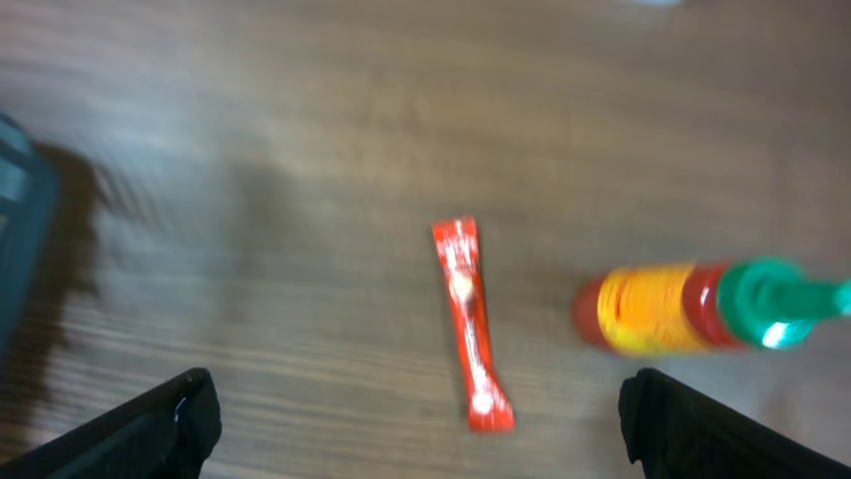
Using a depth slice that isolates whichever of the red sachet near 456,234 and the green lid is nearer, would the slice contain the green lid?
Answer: yes
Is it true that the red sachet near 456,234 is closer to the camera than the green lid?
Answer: no
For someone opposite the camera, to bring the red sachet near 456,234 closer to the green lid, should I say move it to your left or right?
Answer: left
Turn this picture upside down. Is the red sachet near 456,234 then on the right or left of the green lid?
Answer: right
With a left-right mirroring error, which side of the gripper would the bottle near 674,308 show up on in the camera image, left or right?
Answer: left
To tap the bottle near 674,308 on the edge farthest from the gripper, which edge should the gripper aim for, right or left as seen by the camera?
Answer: right
